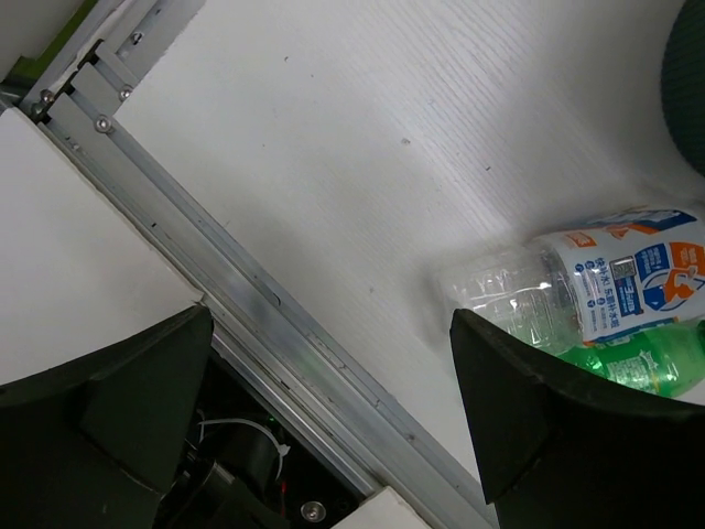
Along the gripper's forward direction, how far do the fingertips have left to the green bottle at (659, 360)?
35 millimeters

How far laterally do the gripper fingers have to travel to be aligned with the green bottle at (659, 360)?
right by 187 millimeters

